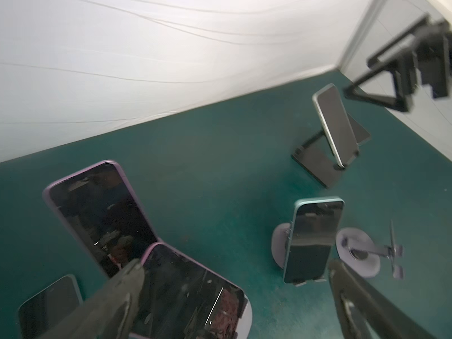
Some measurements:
Measuring the purple-edged phone at pixel (x=93, y=199)'s sideways offset from the gripper along the camera's right-to-left axis, is it negative or positive?
(A) negative
(B) positive
Answer: (B)
Measuring the gap starting at the dark phone at pixel (x=47, y=307) and ending at the gripper, which direction would the ruler point, from the camera's view, left or right?
(A) left
(B) right
Answer: (B)
Should a hand pushing the dark phone at pixel (x=47, y=307) toward the gripper rest on its left side, camera's view?
(A) yes
(B) no
Answer: (A)
Looking at a transparency of this image from the side where it reads correctly, is the black phone stand at pixel (x=311, y=158) to the left or right?
(A) left
(B) right
Answer: (B)
Would the NumPy slice img[:, :img.shape[1] // 2] include the purple-edged phone at pixel (x=93, y=199)?
(A) no
(B) yes
Answer: (B)
